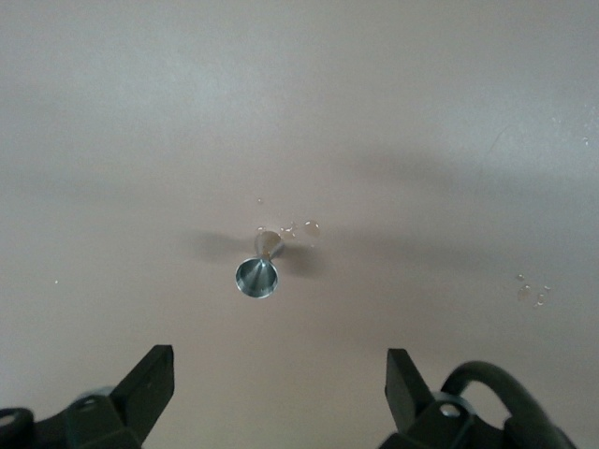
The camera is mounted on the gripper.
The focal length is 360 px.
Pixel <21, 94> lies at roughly 46.9 cm from the camera.
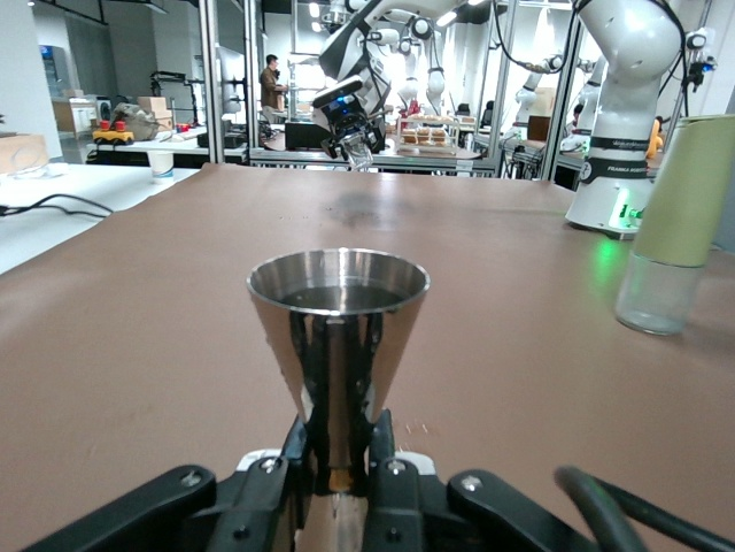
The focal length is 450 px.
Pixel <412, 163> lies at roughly 213.8 cm from the camera.
